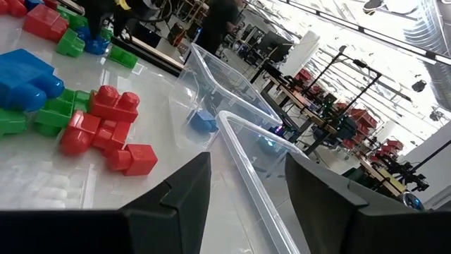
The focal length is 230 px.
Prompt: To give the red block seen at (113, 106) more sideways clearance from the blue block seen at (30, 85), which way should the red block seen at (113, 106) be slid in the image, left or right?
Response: right

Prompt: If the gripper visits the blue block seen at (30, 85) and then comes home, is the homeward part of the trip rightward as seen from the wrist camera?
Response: yes

